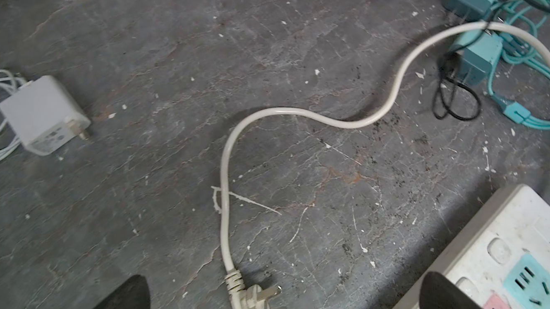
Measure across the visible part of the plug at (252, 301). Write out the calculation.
Real size ≈ 4.1 cm
Opposite edges: (232, 308), (279, 294)
Size in the image = √((279 - 232)² + (308 - 294)²) = 49 px
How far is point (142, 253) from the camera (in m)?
0.245
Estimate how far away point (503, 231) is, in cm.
22.5
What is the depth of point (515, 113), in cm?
27.8
